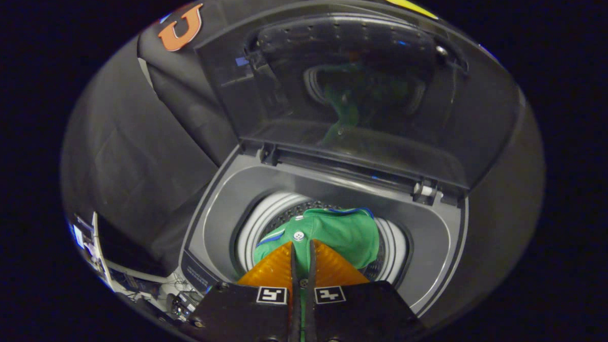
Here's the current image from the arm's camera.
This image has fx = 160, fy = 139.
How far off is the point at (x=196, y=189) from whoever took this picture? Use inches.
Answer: around 36.0 inches
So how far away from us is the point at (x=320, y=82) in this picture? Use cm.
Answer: around 14.6 centimeters
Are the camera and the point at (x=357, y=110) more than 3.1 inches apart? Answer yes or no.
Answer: yes
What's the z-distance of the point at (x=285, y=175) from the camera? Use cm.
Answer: around 26.1 centimeters
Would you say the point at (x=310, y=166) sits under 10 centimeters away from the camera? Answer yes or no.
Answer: no
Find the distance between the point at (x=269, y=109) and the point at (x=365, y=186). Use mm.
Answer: around 177 millimeters
